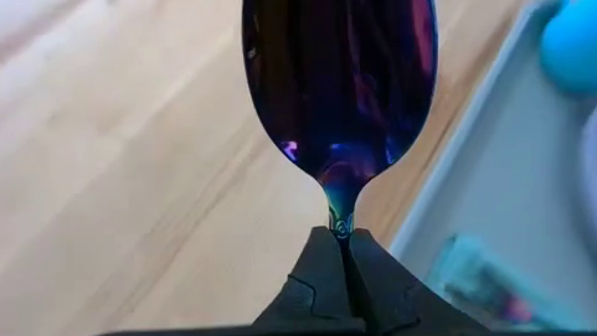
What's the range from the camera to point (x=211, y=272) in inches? 9.7 in
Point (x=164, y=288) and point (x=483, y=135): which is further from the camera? point (x=483, y=135)
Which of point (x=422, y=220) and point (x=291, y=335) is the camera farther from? point (x=422, y=220)
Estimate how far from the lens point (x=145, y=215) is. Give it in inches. 9.7 in
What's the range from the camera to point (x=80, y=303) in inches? 8.8 in
